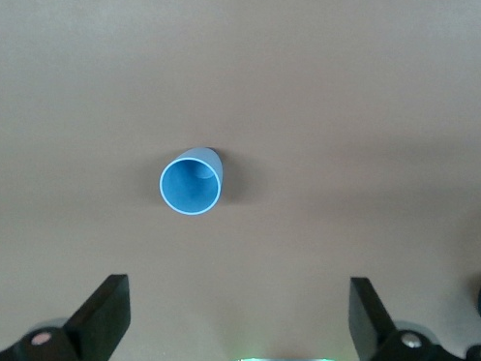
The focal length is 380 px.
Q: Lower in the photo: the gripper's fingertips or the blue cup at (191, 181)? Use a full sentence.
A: The gripper's fingertips are lower in the photo.
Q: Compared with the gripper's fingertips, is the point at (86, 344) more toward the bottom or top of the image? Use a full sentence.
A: The point at (86, 344) is nearer the bottom of the image than the gripper's fingertips.
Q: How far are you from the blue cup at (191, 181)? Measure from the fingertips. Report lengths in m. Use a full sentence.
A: The distance separating the blue cup at (191, 181) from the fingertips is 0.410 meters.
